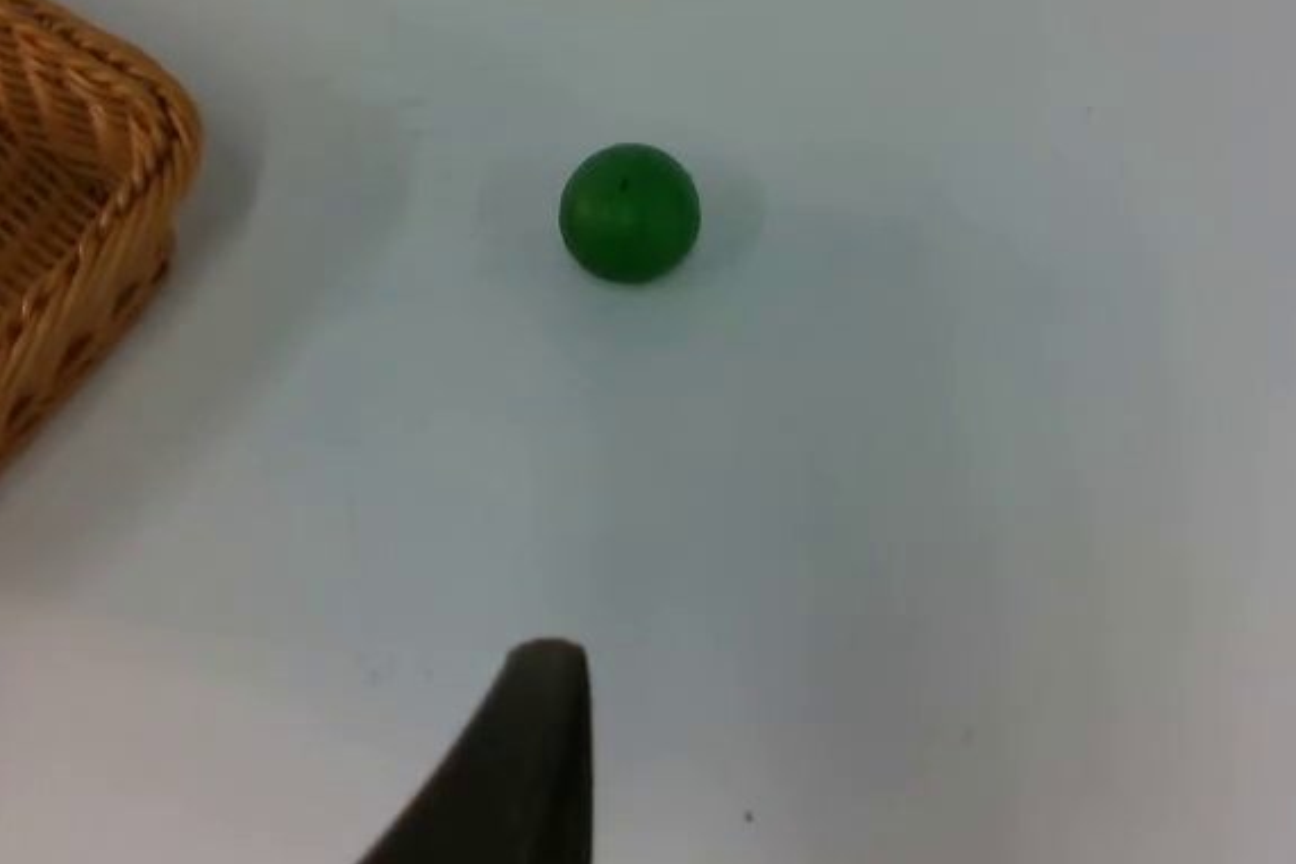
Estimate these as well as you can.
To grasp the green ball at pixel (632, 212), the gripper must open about 44 mm.
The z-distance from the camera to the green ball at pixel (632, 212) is 421 mm.
